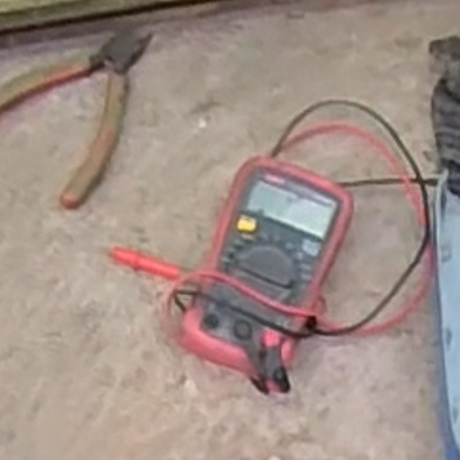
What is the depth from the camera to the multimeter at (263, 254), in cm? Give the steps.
Opposite edges: (305, 169), (227, 367)
Actual size across the line of sight ~ 13.5 cm
Size in the image = sqrt((305 - 227)**2 + (367 - 169)**2) = 213 px
Focal length ~ 1170 px
Distance from the camera = focal length * actual size / size in the image = 1170 * 13.5 / 213 = 74.2 cm
